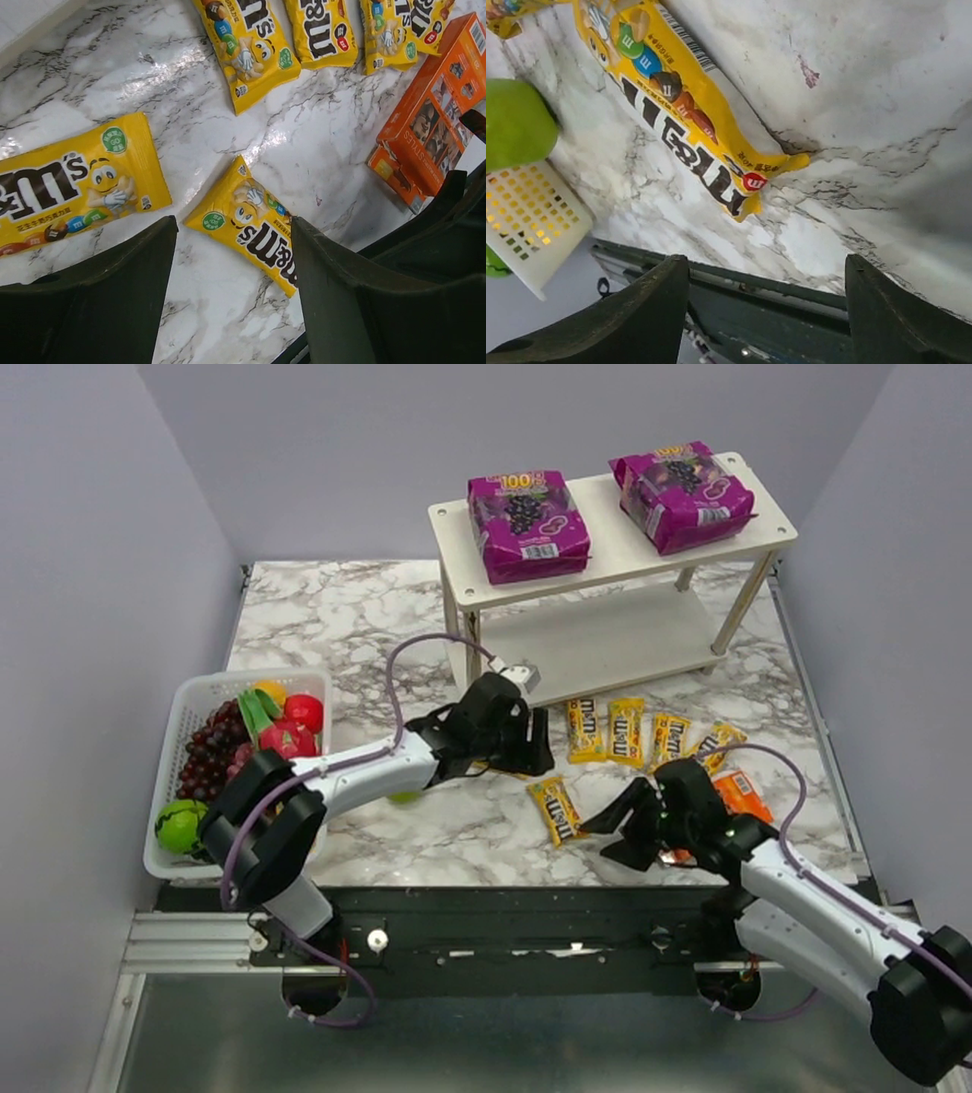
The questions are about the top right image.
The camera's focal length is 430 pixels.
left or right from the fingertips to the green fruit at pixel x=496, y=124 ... left
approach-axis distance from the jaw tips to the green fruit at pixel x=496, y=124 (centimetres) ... 18.5
